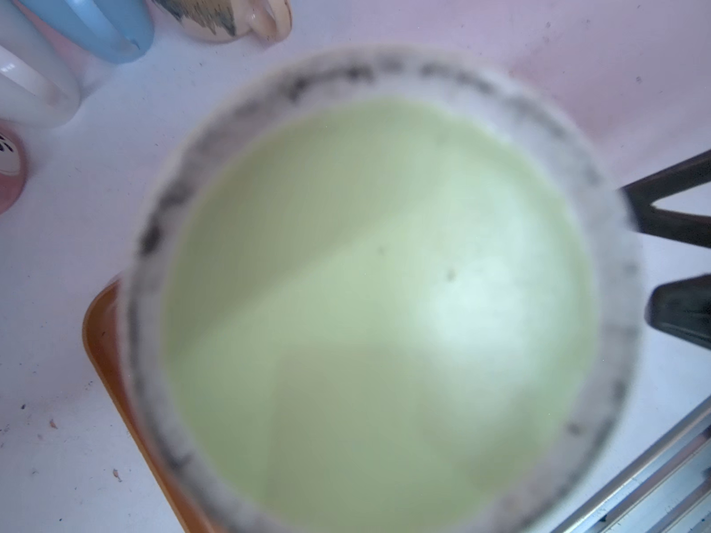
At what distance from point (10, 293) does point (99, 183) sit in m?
0.11

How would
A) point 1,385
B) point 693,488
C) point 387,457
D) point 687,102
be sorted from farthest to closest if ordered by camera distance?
point 687,102, point 693,488, point 1,385, point 387,457

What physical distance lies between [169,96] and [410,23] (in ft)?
0.74

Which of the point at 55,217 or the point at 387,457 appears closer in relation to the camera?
the point at 387,457

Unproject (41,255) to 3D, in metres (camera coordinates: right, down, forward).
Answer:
(-0.260, -0.009, 0.243)

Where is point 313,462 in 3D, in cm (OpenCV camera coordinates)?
(-1.6, 7.2, 11.8)

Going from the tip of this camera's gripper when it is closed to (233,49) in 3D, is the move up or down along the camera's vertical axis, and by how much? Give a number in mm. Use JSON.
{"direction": "up", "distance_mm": 232}

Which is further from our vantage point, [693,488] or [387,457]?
[693,488]

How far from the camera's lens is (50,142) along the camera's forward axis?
0.822 feet

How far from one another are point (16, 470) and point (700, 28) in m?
0.71

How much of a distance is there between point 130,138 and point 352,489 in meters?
0.30

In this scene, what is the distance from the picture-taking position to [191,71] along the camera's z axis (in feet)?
0.86

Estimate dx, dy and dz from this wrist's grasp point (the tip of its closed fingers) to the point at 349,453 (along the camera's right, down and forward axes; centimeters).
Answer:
(-0.2, 1.8, 2.0)

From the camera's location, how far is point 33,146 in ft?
0.82

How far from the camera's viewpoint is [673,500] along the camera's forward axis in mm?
256

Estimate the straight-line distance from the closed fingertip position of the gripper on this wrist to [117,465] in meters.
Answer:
0.25

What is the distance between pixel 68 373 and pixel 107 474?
8.1 centimetres

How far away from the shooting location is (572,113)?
276mm

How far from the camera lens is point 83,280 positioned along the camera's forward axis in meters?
0.24

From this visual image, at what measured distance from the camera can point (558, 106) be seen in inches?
10.55

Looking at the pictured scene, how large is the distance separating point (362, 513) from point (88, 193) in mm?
303

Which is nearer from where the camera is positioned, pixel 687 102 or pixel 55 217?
pixel 55 217

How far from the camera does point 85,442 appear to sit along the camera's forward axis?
235mm

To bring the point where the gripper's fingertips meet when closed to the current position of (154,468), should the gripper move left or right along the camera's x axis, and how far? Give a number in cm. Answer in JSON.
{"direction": "left", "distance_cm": 15.7}

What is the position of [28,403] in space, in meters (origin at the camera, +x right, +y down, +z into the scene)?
(-0.259, 0.101, 0.235)

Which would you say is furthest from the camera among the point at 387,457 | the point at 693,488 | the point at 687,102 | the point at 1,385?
the point at 687,102

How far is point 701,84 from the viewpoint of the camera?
28.6 cm
